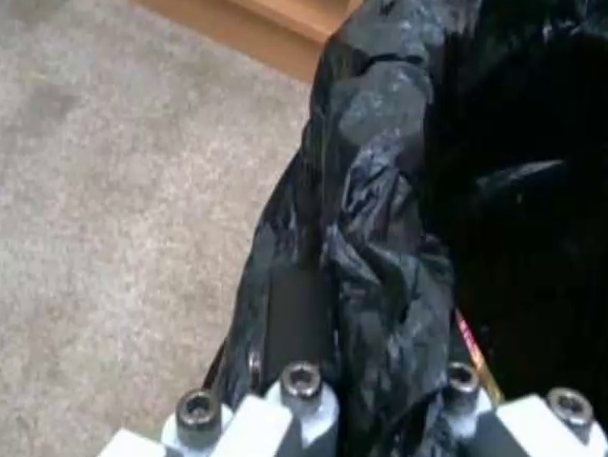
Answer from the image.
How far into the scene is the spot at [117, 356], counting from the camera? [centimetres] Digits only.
41.6
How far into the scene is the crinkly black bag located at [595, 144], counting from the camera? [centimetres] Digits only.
20.0
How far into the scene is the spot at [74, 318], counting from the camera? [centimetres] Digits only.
42.5
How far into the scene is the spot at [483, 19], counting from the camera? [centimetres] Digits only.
16.6
